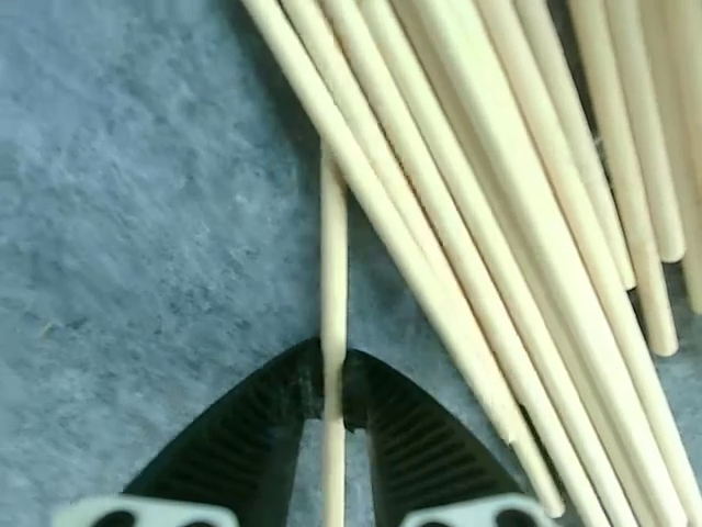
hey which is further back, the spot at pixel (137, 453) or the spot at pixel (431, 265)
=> the spot at pixel (137, 453)
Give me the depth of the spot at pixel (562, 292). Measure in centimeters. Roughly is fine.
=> 11 centimeters
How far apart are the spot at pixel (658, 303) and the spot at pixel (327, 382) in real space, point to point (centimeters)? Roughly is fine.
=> 8 centimeters
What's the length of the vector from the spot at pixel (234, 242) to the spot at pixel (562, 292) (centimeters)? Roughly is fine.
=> 7 centimeters
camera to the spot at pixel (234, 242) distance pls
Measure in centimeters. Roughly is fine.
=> 11 centimeters
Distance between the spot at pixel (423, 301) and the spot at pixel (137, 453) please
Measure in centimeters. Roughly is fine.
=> 9 centimeters
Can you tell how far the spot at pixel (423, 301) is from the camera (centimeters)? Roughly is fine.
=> 11 centimeters
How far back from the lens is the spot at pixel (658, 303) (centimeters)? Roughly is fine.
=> 11 centimeters
